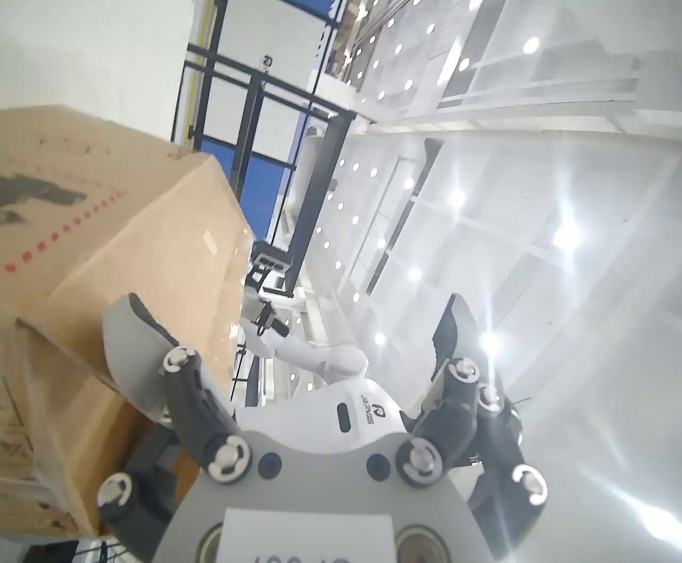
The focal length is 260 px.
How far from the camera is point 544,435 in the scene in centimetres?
340.4

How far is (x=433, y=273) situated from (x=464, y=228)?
3.173ft

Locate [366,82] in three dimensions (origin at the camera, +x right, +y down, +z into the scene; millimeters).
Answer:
(1015, -5114, 6207)

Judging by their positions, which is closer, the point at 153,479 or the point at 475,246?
the point at 153,479

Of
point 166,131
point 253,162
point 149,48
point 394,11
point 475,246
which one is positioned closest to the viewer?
point 149,48

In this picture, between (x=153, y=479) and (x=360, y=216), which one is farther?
(x=360, y=216)

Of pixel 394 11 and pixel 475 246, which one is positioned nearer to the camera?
pixel 475 246

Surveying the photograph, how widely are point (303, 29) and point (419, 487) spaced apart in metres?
3.261

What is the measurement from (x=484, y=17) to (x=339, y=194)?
181.40 inches

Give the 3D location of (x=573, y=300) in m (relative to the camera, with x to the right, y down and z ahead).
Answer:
(3.469, 0.205, 3.388)

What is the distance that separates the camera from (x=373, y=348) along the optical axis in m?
5.736

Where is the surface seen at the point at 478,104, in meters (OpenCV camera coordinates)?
(2.616, -3.103, 4.168)

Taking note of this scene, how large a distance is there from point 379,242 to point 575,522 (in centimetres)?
542.7

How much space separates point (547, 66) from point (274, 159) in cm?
420.8

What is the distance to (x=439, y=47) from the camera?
15.277ft

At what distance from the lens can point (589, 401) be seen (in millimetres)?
3071

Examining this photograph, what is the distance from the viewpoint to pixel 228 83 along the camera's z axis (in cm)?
239.8

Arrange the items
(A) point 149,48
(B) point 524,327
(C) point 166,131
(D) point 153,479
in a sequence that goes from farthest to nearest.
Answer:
(B) point 524,327 > (C) point 166,131 > (A) point 149,48 > (D) point 153,479

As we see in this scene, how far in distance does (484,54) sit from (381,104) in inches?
95.51

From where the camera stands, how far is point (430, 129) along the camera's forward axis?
203.32 inches

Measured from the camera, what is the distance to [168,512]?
69mm

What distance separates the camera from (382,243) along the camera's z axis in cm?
605.5

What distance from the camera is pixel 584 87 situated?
9.874ft
